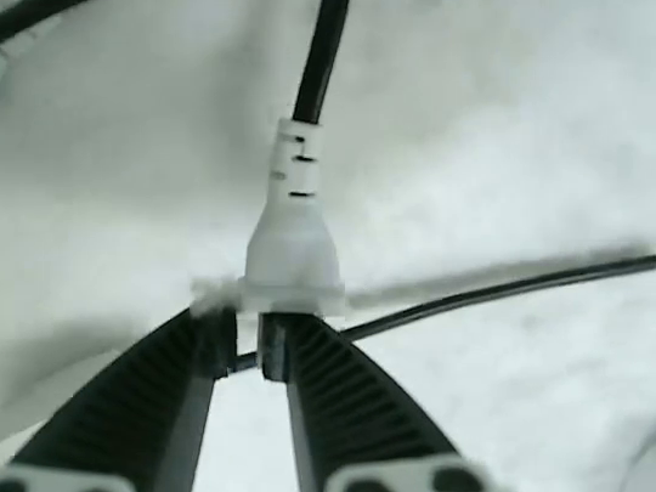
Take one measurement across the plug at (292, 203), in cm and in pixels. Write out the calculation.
True span ≈ 4.2 cm
Endpoints: (292, 120), (292, 311)
Span in the image = 311 − 120 = 191 px
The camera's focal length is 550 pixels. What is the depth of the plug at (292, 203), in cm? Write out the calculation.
Distance = focal length × true span ÷ span in the image = 550 × 4.2 ÷ 191 = 12.1 cm
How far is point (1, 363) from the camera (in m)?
0.166
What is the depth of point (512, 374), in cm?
16.6
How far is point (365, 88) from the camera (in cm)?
12.9
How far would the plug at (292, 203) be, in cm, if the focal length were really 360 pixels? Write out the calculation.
Distance = focal length × true span ÷ span in the image = 360 × 4.2 ÷ 191 = 7.9 cm
